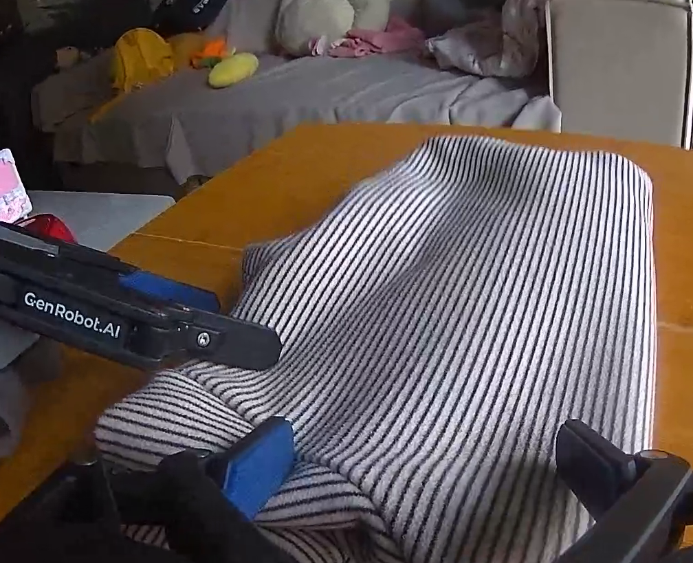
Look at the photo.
Can you tell how far the spot at (90, 3) is from the camera?
approximately 2.295 m
Is the spot at (579, 526) more in the foreground than the spot at (71, 308)? Write 1 for yes and 0 for no.
1
depth from camera for the spot at (54, 179)
approximately 2.218 m
